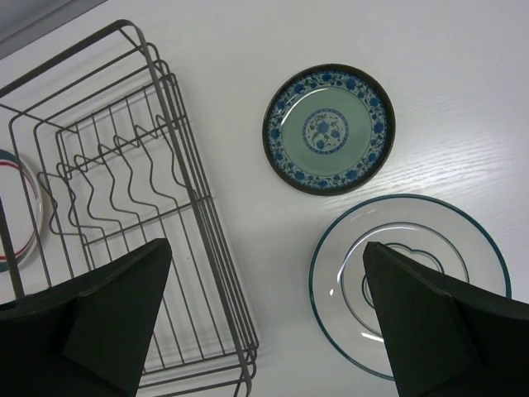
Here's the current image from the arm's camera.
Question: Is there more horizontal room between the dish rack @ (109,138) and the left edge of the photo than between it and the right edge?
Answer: no

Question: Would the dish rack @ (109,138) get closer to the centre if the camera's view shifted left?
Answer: yes

